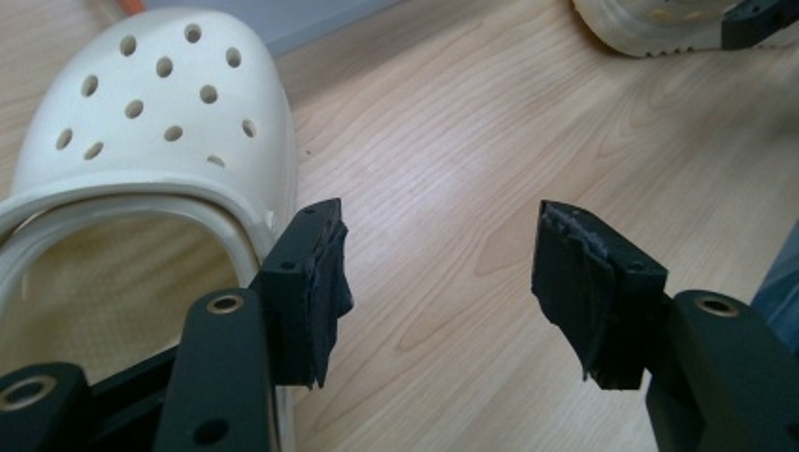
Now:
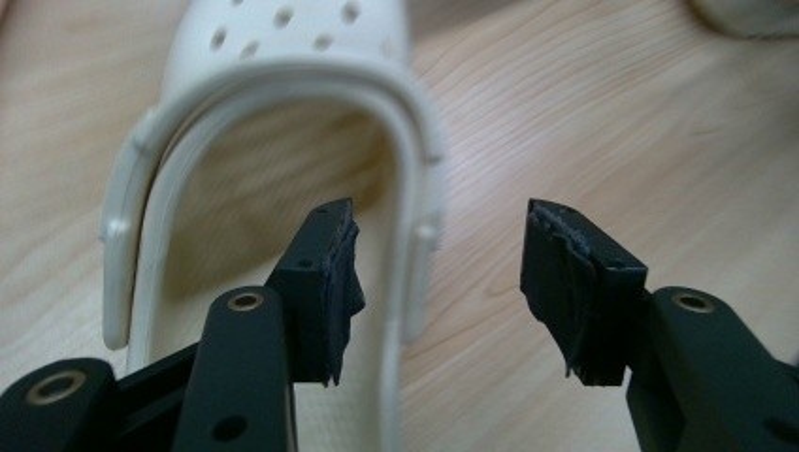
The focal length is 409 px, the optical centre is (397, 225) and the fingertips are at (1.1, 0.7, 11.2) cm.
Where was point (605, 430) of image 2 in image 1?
out of view
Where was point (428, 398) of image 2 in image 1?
out of view
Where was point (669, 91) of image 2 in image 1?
[573, 116]
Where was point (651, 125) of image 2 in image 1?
[557, 152]
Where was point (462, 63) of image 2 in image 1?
[361, 114]
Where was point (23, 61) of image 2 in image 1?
out of view
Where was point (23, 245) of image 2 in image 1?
out of view
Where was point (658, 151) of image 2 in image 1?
[566, 177]
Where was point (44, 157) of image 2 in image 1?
out of view
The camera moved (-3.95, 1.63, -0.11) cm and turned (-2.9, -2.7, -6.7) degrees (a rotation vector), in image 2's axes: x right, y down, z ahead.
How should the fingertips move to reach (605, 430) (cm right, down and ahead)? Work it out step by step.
Same point in image 1: out of view, so can't triangulate
Depth ≈ 18.3 cm
Right of the camera ≈ 9.4 cm
Down from the camera ≈ 9.3 cm
From the fingertips = (right, down, depth) − fingertips = (9.4, 9.3, 18.3) − (1.1, 0.7, 11.2) = (8.3, 8.6, 7.1) cm
Is that point where the fingertips would close? no
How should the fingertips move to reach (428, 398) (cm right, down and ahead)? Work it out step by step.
Same point in image 1: out of view, so can't triangulate
Depth ≈ 17.2 cm
Right of the camera = (x − centre x) × depth ÷ focal length = (428 − 397) × 17.2 ÷ 409 = 1.3 cm
Down from the camera = (y − centre y) × depth ÷ focal length = (398 − 225) × 17.2 ÷ 409 = 7.3 cm
From the fingertips = (right, down, depth) − fingertips = (1.3, 7.3, 17.2) − (1.1, 0.7, 11.2) = (0.2, 6.6, 6.0) cm
Is that point where the fingertips would close? no
